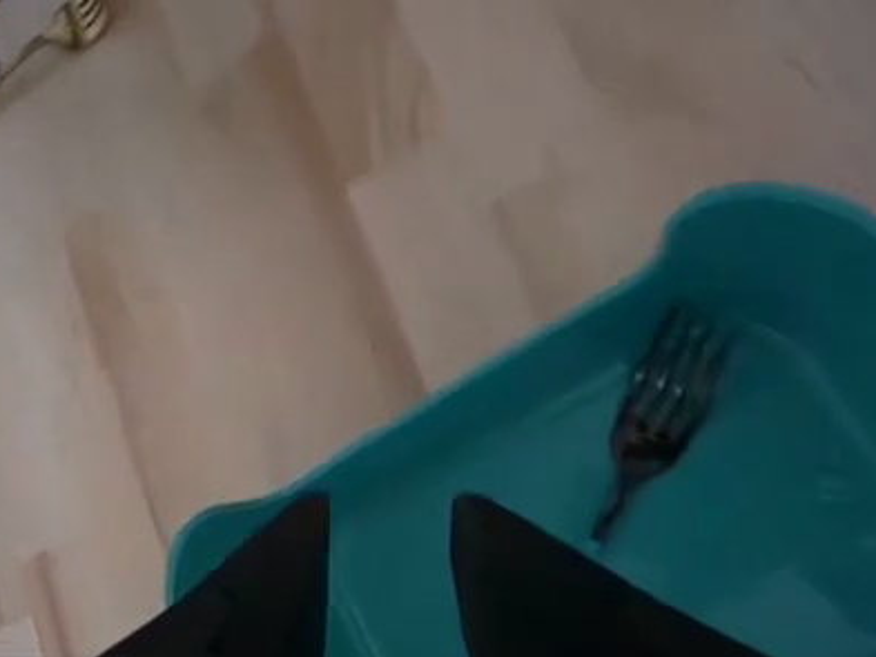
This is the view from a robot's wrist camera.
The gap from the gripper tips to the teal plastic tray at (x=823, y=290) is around 0.135 metres.
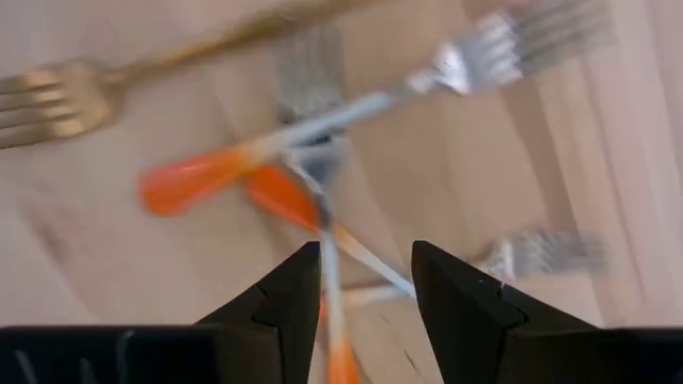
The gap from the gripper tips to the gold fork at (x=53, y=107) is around 0.136 metres.
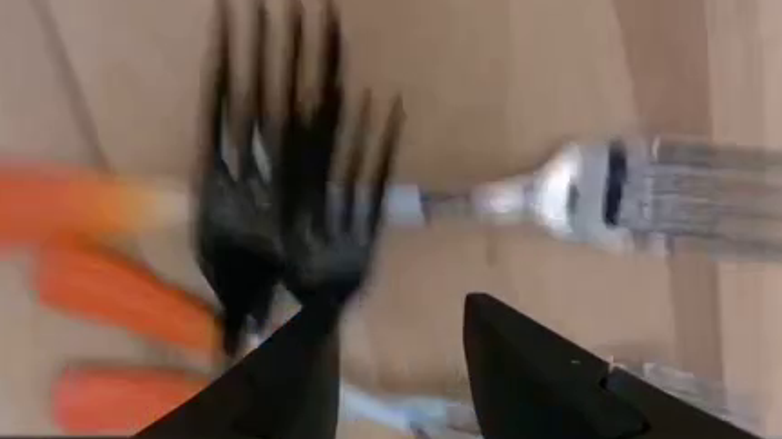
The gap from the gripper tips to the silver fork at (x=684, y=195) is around 0.083 metres.
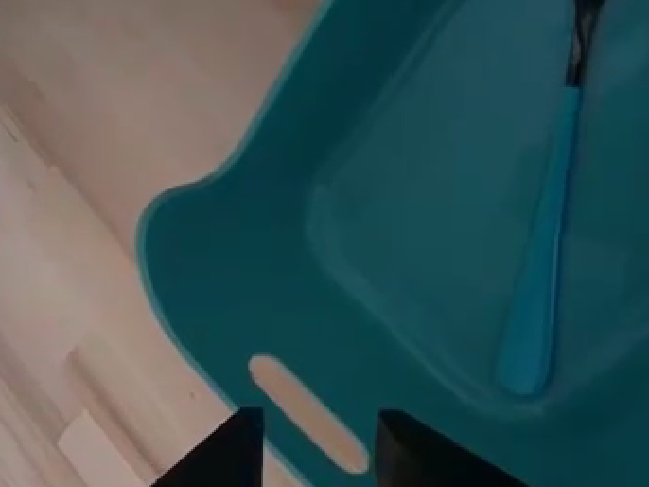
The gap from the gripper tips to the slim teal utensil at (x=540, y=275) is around 0.123 metres.
